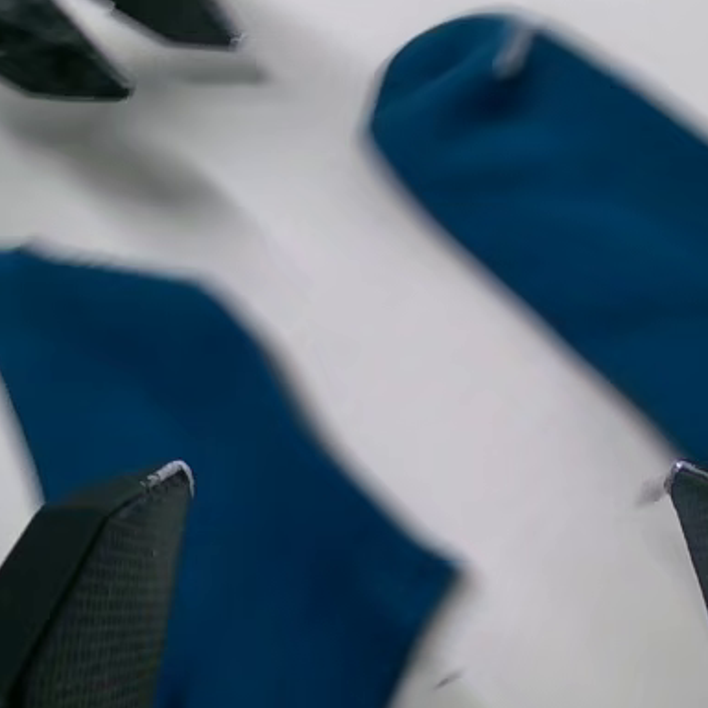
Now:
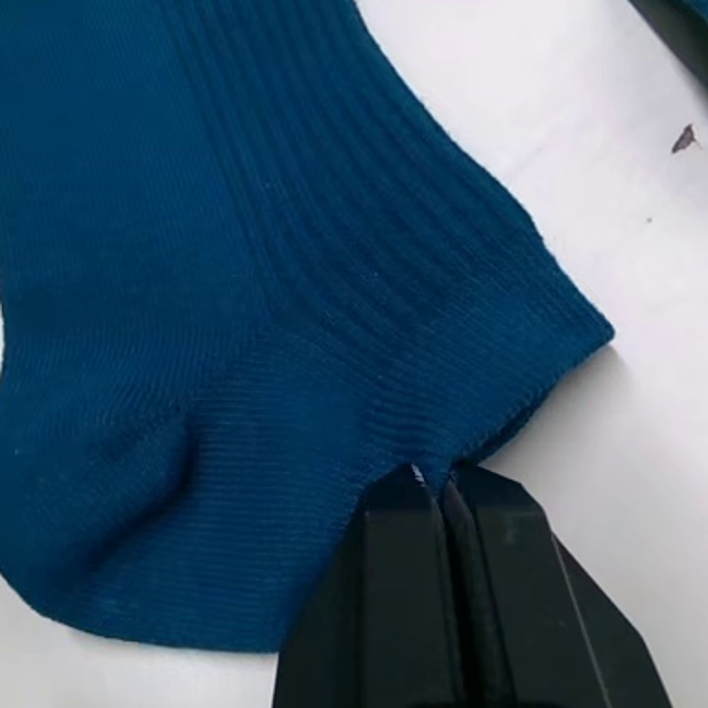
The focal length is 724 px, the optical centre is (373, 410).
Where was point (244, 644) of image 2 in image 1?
on the gripper
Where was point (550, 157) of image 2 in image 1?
[541, 517]
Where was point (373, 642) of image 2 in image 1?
on the gripper
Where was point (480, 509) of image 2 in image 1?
on the gripper
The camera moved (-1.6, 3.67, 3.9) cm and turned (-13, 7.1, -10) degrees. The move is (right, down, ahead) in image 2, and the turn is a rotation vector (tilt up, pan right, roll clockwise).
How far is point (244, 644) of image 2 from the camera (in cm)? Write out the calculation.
Same point in image 1: it moves with the camera, so can't triangulate
Estimated depth ≈ 9.8 cm
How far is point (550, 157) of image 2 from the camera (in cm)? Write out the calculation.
Same point in image 1: (541, 517)
Lens distortion: small
With the camera's turn undone = (541, 517) rotated by (13, -7.1, 10) degrees = (441, 371)
Parallax in y = 371 - 157 = 214 px
Pixels from centre = 371 - 410 = -39 px
Depth = (focal length × move down - pixels from centre × move ahead) / parallax = (724 × 3.67 - (-39) × 3.9) / 214 = (2657.08 - (-152.1)) / 214 = 2809.18 / 214 = 13.1 cm
